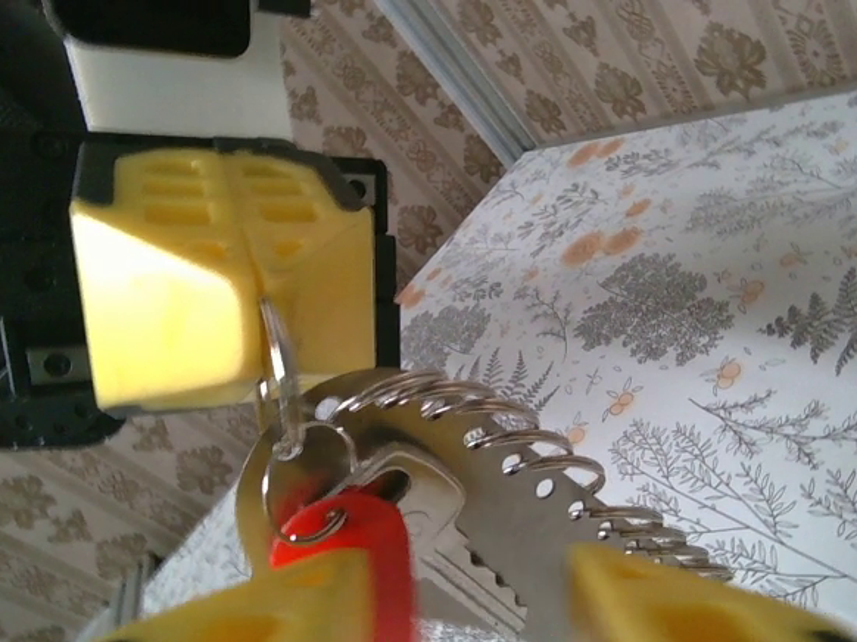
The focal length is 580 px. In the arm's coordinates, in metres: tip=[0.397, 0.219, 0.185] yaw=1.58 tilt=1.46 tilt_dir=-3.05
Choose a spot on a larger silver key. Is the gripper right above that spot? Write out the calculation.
Larger silver key: pixel (479, 552)
Spot straight below the gripper: below the image
Gap right in the image ≈ -0.006 m
Gap up in the image ≈ 0.013 m
Image right, in the arm's axes = (cos(yaw), sin(yaw)) = (cos(1.58), sin(1.58)) = (-0.009, 1.000)
Image up, in the arm's axes = (-sin(yaw), cos(yaw)) = (-1.000, -0.009)
Move = gap right · image right + gap up · image up = -0.006 · (-0.009, 1.000) + 0.013 · (-1.000, -0.009) = (-0.013, -0.006) m
Goal = tip + move = (0.397, 0.219) + (-0.013, -0.006) = (0.384, 0.213) m
Distance to move = √((-0.013)² + (-0.006)²) = 0.014 m
Lined up (within 0.02 m)? 0.014 < 0.02, so yes
